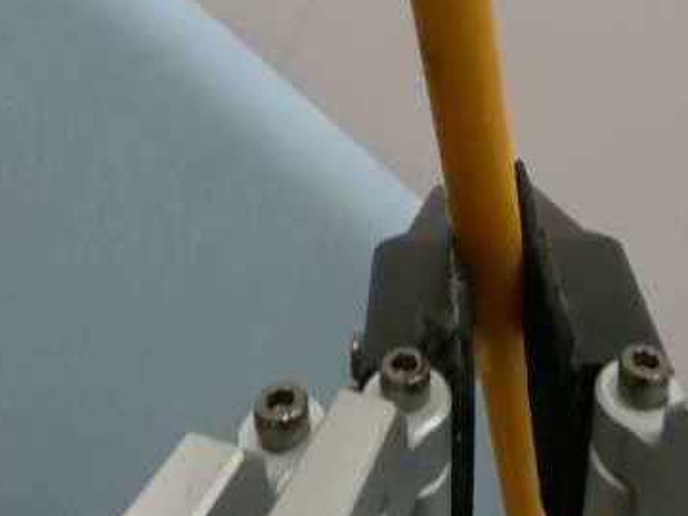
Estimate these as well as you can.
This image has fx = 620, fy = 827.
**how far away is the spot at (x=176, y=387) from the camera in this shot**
Roughly 48.3 cm.

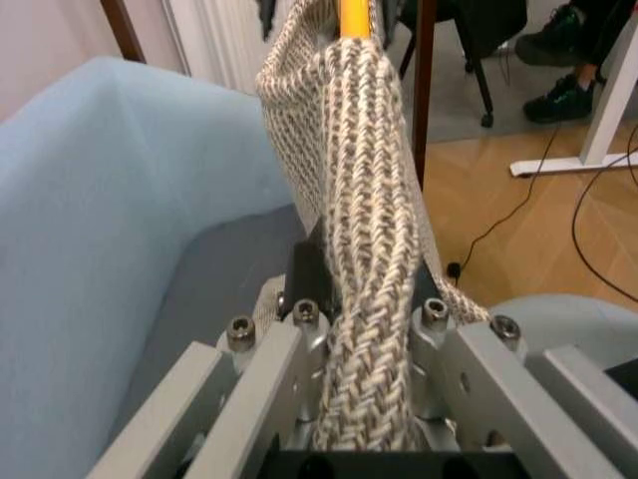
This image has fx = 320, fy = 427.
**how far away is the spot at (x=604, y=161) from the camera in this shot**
Roughly 139.4 cm.

